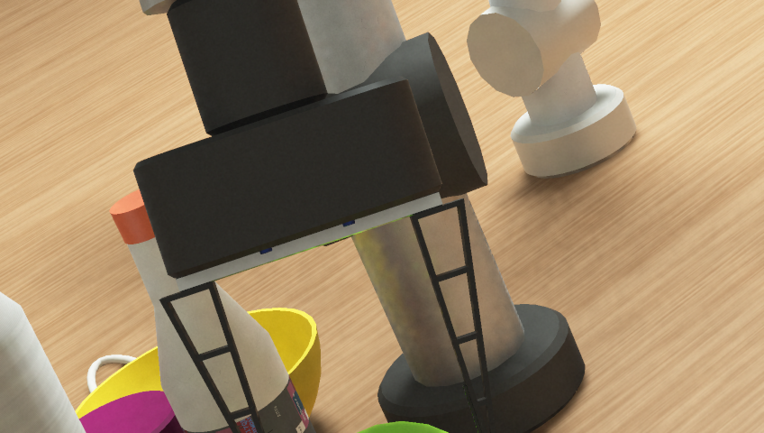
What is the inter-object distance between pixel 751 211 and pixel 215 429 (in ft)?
1.420

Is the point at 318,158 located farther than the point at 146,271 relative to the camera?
No

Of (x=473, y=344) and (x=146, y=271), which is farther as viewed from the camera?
(x=473, y=344)

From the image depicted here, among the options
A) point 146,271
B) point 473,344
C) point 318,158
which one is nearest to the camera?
point 318,158

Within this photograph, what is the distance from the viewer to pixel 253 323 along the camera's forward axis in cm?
102.0

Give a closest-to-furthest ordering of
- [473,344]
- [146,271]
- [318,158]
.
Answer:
[318,158], [146,271], [473,344]

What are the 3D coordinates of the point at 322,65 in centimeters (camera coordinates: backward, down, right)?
(-110.0, -8.1, -3.2)

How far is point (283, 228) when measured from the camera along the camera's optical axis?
791mm

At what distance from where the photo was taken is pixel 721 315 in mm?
1171

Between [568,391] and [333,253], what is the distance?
0.413m

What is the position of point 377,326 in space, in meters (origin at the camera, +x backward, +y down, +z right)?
(-1.363, 0.073, -0.003)

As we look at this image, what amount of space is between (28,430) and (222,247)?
0.503 feet

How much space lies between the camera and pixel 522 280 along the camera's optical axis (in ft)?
4.373

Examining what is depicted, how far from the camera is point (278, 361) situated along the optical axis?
1025 millimetres

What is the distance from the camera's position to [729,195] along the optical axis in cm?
132.5

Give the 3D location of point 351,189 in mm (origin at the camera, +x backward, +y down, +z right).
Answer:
(-792, -10, -12)

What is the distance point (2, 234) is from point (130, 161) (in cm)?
14.5

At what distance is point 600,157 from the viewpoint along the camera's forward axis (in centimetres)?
146.7

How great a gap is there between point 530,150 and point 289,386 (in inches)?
19.46

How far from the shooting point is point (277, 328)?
50.64 inches

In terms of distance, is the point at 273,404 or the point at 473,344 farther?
the point at 473,344

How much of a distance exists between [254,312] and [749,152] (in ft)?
1.160

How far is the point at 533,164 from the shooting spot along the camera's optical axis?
1484 mm
